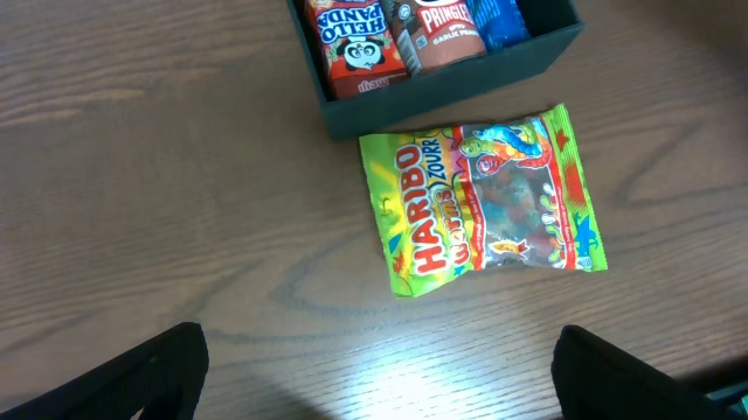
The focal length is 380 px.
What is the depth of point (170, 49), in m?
0.355
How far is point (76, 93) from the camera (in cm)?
35.0
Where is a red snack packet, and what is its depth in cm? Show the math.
Position in the image: (365, 64)
Edge pixels: (322, 51), (388, 29)
Size in the image = √((388 - 322)² + (51 - 29)²) = 70 px
Real size ≈ 5.5 cm
Distance from the camera = focal length · real size / size in the image = 380 · 5.5 / 70 = 29.9 cm
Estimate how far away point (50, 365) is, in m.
0.322
